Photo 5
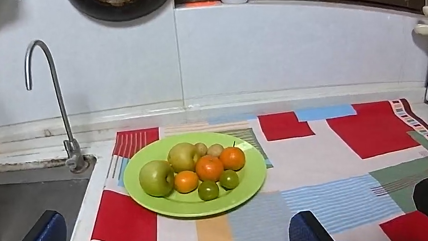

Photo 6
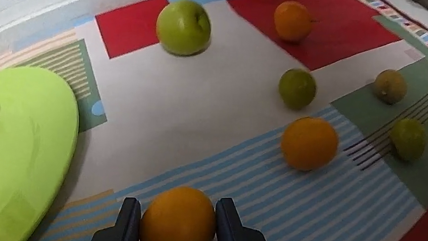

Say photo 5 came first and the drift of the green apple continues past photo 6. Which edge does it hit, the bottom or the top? the top
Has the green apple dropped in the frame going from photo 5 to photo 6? no
